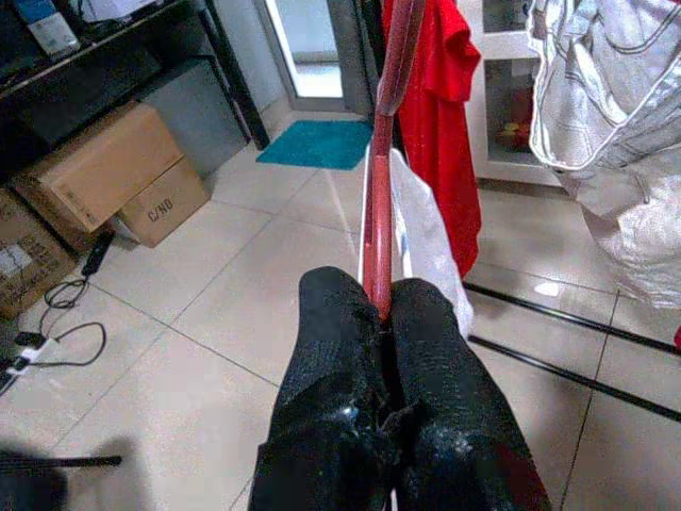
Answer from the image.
Which of point [396, 97] or point [527, 293] is the shorter distance from the camera?
Answer:
Point [396, 97] is nearer the lens.
what depth is point [650, 379] at
(in cm)
Answer:
Roughly 84.0cm from the viewpoint.
Does point [580, 111] lie beyond 100cm of the camera? True or false?
Answer:
false
So how far away from us is point [550, 75] in this picture (cm)?
Answer:
That's 58.2cm.
In this image, is point [445, 329] over 12cm away from the camera? True or false?
Answer:
false
What's the camera depth reading for point [417, 397] (cm)?
Answer:
About 6.3cm from the camera.
Calculate the distance from point [550, 75] to point [445, 329]. (in cm)
Answer:
Looks like 62.6cm.
